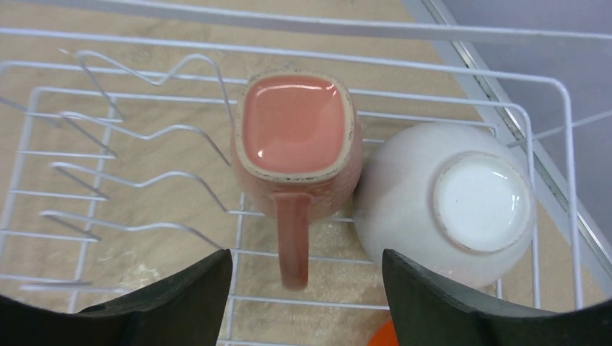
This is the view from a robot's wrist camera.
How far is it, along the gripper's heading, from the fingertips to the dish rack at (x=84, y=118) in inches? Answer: About 5.6 inches
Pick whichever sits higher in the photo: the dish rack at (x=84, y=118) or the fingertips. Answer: The dish rack at (x=84, y=118)
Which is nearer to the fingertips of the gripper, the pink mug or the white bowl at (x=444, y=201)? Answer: The pink mug
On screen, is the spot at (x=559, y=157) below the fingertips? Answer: No
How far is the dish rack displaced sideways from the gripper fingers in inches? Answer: 7.3 inches to the left
